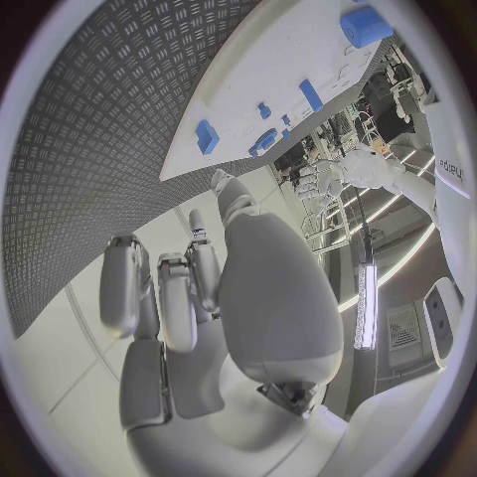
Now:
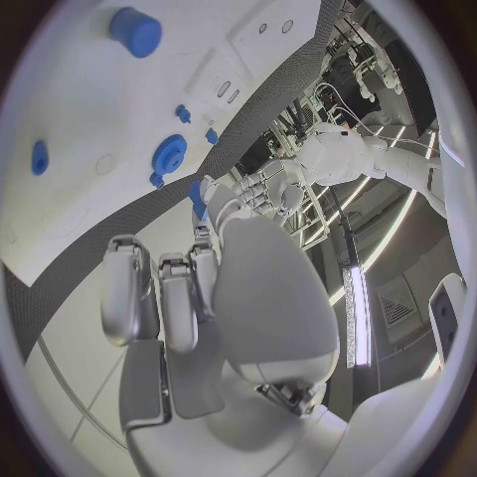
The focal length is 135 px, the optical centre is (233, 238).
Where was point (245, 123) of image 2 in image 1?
[300, 128]
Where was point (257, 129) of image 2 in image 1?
[304, 133]
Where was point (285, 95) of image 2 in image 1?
[330, 112]
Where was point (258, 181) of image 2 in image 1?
[312, 172]
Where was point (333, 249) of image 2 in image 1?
[351, 261]
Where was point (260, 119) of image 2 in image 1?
[309, 127]
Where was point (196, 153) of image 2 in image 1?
hidden
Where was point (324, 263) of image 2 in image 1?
[341, 272]
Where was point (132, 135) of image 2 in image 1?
[261, 122]
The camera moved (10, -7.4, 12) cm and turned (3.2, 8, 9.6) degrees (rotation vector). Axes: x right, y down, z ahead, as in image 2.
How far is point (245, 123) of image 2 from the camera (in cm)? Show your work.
Same point in image 1: (300, 128)
Lens distortion: too large to triangulate
Depth ≈ 34.7 cm
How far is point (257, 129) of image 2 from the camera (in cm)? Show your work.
Same point in image 1: (304, 133)
Lens distortion: too large to triangulate
Depth ≈ 47.4 cm
